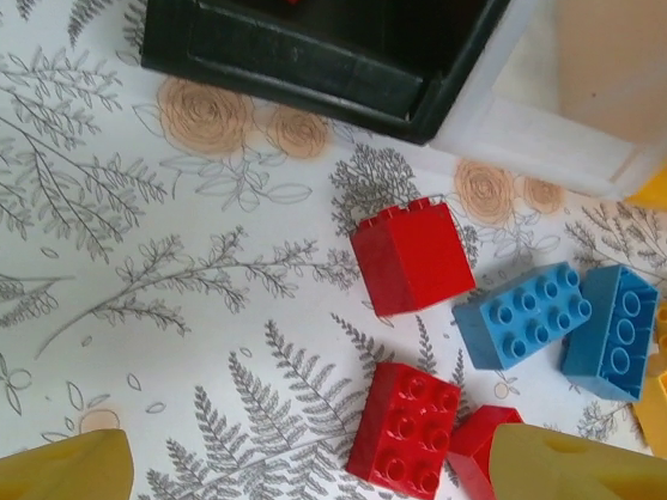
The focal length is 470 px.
To line up with the blue lego at (x=507, y=324), should the gripper sidestep left or right?

right

The blue lego at (x=507, y=324) is the target. Which way does the black rectangular plastic bin at (x=379, y=60) have to move in the image to reach it, right or left?

right

Is the gripper to the left or right of the stray red lego at (x=472, y=438) in the image?

left

Relative to the photo, should the blue lego at (x=507, y=324) be pushed down or up so it arrives at the black rectangular plastic bin at (x=379, y=60)?

up

Using the blue lego at (x=507, y=324) as the origin, is the stray red lego at (x=472, y=438) up or down along the image's vertical axis?

down

